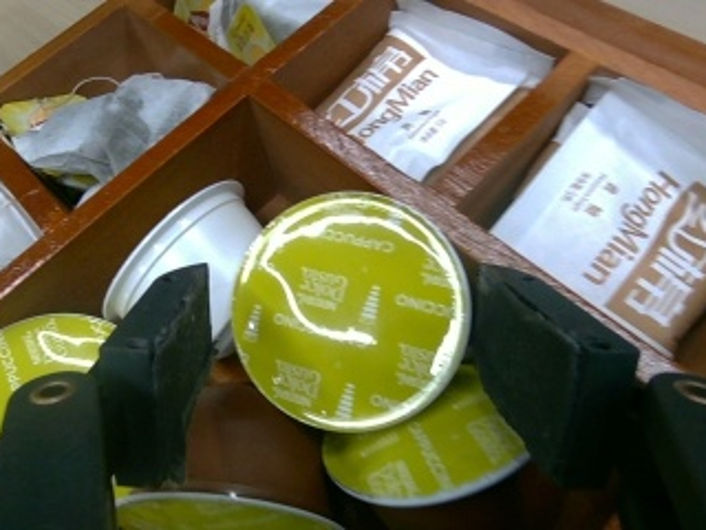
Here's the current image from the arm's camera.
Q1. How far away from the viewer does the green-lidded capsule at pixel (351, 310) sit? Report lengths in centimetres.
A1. 10.6

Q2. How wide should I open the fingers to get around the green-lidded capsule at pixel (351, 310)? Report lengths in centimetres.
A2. 5.3

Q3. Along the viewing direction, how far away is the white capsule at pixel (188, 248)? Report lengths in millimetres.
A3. 116

